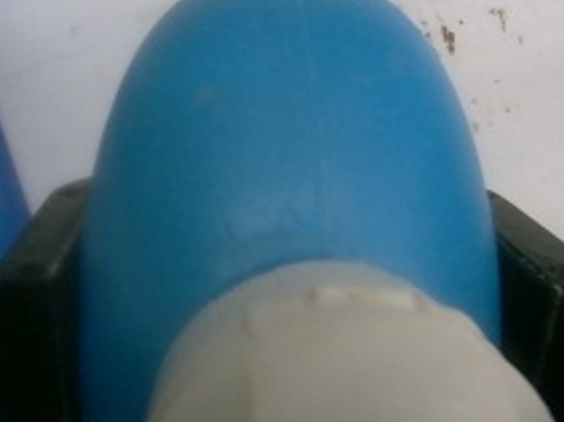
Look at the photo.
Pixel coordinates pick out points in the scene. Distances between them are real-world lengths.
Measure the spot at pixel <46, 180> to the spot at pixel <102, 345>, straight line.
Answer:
Approx. 10.8 inches
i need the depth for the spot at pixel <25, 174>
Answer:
Approx. 12.6 inches
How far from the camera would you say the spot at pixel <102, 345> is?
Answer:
Approx. 3.0 inches
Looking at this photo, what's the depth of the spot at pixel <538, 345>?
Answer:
Approx. 3.3 inches
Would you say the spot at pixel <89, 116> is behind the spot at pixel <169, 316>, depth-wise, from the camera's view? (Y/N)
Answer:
Y
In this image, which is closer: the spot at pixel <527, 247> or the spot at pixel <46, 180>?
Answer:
The spot at pixel <527, 247>
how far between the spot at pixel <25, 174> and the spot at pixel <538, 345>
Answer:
Approx. 11.9 inches
